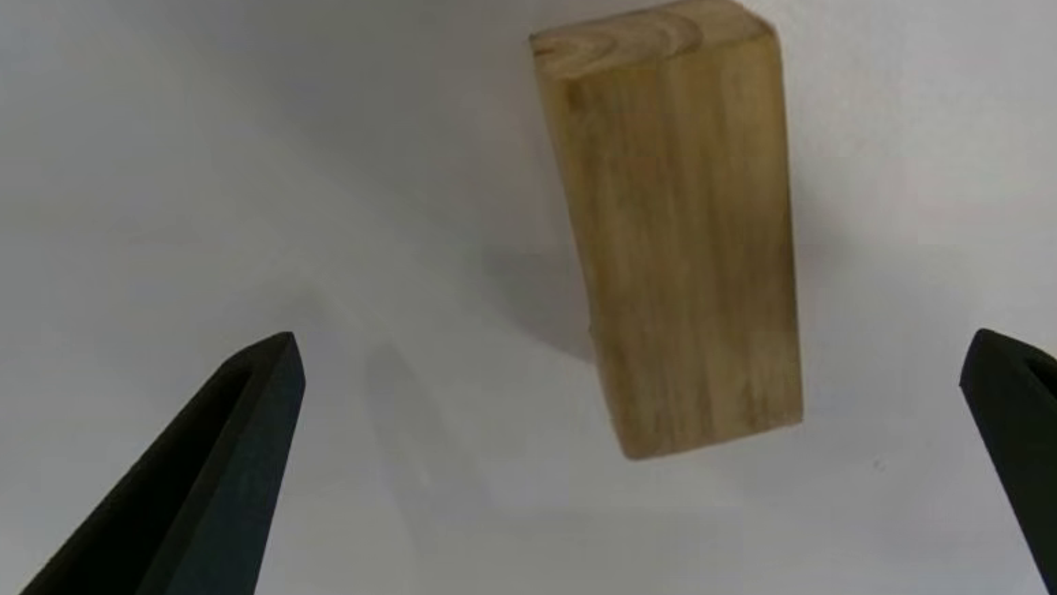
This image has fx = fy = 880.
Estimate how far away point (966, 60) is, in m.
0.140
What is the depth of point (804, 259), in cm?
15.6
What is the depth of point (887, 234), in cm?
15.6
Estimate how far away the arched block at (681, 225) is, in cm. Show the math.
Real span ~ 2.9 cm
Endpoints: (577, 248), (789, 202)
Span in pixels = sqrt((789 - 577)**2 + (248 - 202)**2) = 217 px
Depth = focal length * real span / span in pixels = 880 * 2.9 / 217 = 11.8 cm
